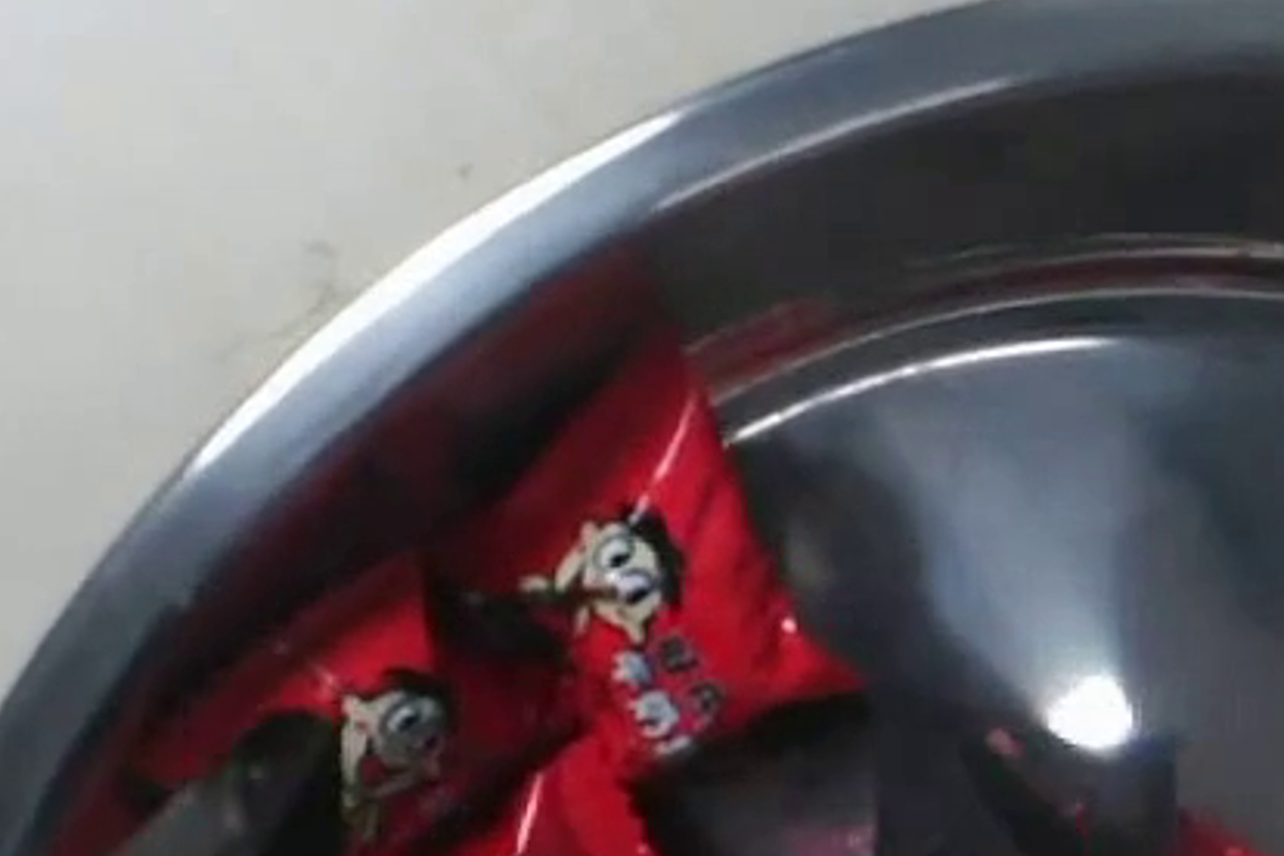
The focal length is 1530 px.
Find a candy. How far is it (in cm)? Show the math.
Pixel: (624, 544)
Endpoints: (553, 442), (707, 740)
Size in the image = √((707 − 553)² + (740 − 442)²) = 335 px
Physical size ≈ 3.2 cm
Depth = focal length × physical size / size in the image = 1530 × 3.2 / 335 = 14.6 cm
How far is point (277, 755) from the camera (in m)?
0.10
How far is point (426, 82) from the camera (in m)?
0.16
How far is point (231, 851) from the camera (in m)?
0.09
